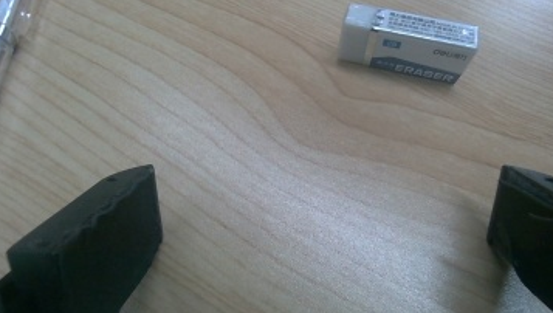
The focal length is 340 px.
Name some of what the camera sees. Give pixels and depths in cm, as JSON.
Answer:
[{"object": "small white eraser", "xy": [406, 45], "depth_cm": 10.8}]

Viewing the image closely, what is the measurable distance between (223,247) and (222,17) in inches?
3.63

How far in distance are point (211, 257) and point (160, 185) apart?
0.028 metres

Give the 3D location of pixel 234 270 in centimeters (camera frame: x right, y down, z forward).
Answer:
(-1.1, 3.1, 9.3)

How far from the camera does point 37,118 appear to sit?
0.119m

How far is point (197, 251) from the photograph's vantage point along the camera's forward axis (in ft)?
0.314

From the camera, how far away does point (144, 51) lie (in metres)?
0.131

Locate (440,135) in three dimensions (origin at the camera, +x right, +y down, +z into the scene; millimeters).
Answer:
(55, -7, 109)

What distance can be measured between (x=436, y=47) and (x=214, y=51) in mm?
79

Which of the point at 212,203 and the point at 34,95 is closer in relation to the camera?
the point at 212,203

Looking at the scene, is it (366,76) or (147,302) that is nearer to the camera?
(147,302)

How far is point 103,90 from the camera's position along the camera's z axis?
12.4cm

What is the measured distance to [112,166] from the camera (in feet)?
0.359

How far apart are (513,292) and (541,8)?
11.8 centimetres

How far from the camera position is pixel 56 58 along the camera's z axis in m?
0.132

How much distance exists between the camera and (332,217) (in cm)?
9.8

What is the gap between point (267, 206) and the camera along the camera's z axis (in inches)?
3.97

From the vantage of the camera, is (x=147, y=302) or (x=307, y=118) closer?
(x=147, y=302)
